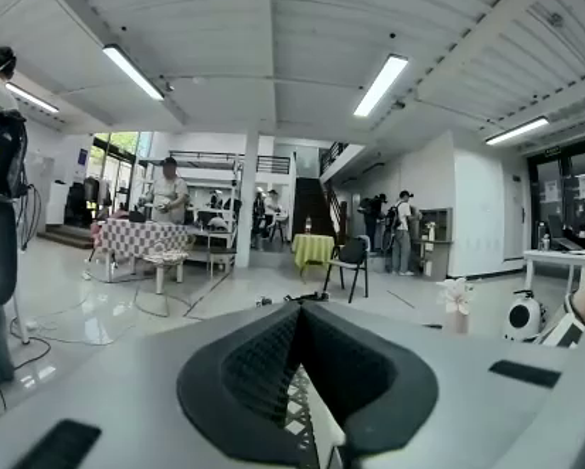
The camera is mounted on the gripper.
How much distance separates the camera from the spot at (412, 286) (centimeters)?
306.2 cm
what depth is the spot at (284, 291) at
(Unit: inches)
109.4 in
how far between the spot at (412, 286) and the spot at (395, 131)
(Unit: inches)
112.9 in
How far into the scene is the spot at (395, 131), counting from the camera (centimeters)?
355.4 cm
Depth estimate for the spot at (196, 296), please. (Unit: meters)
2.310 m
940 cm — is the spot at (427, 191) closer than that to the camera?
Yes
